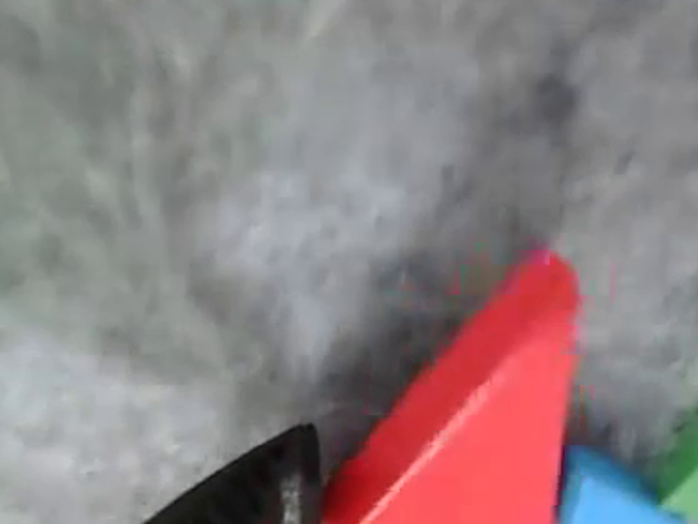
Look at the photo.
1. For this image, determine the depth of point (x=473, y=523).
124 mm.
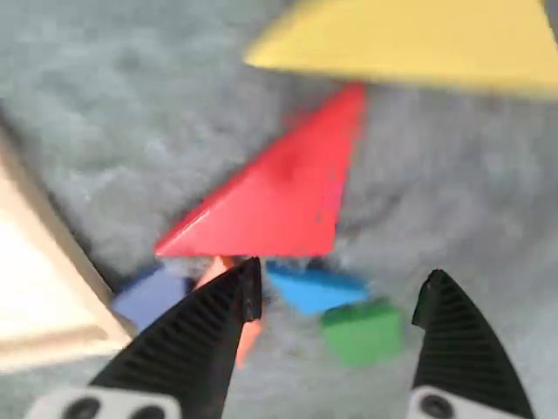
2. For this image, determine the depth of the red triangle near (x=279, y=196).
144 mm.
